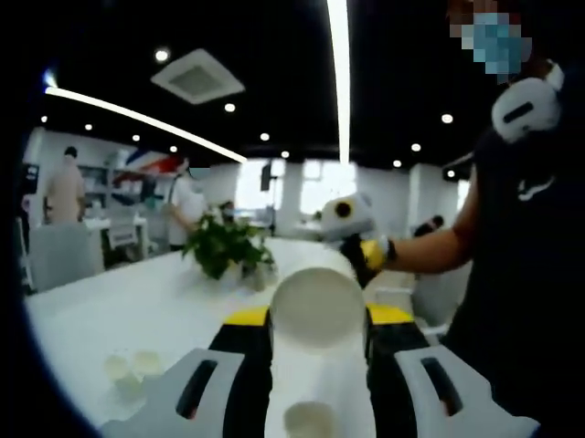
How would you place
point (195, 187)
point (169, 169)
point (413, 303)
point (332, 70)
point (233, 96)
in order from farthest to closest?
1. point (169, 169)
2. point (233, 96)
3. point (332, 70)
4. point (195, 187)
5. point (413, 303)

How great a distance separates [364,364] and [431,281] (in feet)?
2.97

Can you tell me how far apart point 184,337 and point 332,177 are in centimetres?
555.1

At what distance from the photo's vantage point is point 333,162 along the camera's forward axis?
18.285 feet

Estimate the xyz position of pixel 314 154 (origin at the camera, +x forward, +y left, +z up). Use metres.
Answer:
(5.660, -0.109, 2.120)

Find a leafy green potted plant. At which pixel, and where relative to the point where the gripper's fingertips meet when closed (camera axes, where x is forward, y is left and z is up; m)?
(227, 246), offset (0.559, 0.314, -0.033)

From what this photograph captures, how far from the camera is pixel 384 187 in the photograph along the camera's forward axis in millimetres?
5342

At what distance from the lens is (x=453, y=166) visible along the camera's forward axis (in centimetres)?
405.7

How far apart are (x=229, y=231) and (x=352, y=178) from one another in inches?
203.91

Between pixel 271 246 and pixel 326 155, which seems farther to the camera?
pixel 326 155

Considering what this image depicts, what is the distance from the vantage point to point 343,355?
1.398 feet

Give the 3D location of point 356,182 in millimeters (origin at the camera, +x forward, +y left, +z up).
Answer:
(5478, -1326, 1235)

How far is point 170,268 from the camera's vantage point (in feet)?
2.70

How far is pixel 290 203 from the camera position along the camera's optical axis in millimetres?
5789

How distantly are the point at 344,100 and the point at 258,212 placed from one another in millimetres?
4385

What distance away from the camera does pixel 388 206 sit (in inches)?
210.26

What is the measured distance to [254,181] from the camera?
231.52 inches

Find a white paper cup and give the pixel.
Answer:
(316,306)

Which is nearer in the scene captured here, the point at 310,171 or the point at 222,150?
the point at 222,150

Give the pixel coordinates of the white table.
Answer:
[138, 306]
